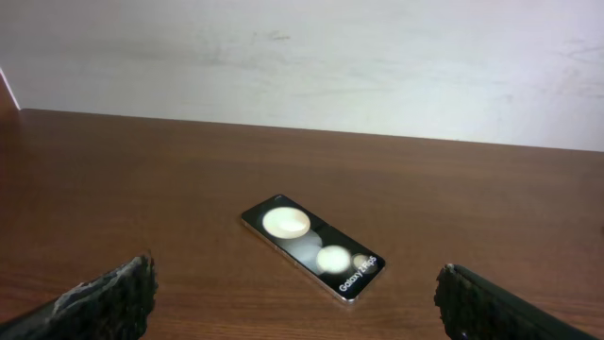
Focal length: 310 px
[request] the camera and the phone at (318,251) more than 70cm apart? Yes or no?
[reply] No.
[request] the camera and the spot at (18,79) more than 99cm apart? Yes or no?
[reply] No.
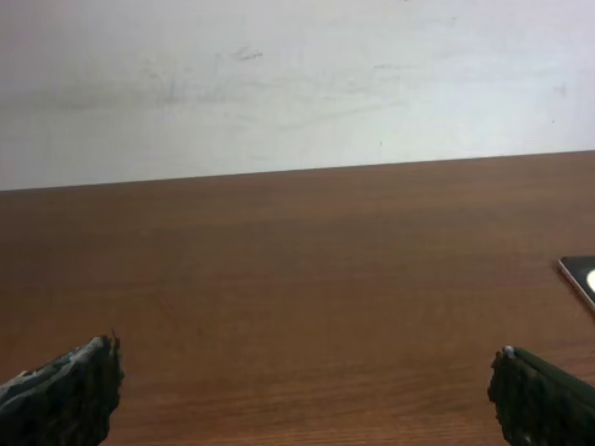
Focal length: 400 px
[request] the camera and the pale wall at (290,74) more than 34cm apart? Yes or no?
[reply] Yes.
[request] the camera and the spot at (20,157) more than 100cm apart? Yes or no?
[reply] No.
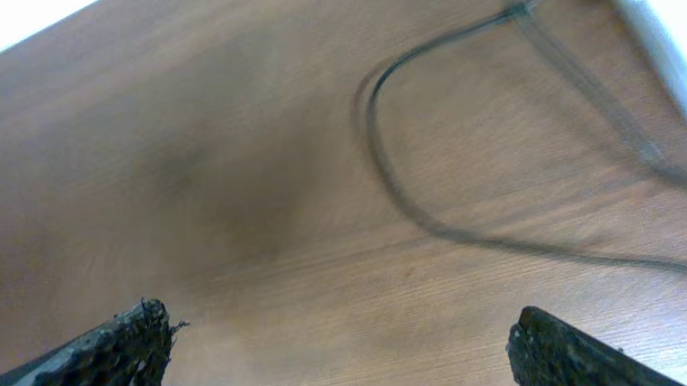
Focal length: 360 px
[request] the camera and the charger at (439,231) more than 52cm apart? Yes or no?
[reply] No.
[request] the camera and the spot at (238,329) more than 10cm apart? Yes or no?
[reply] Yes.
